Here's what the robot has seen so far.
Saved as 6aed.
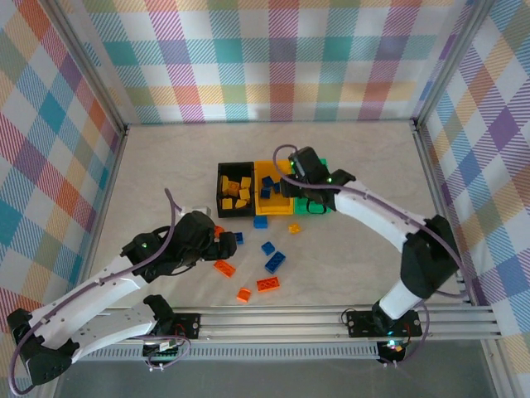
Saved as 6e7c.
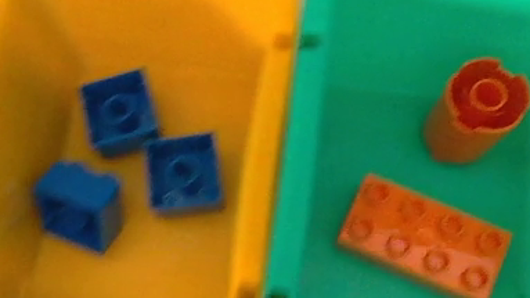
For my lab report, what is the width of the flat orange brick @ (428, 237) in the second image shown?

3.2 cm.

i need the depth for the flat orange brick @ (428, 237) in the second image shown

22.1 cm.

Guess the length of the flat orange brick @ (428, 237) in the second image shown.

6.4 cm.

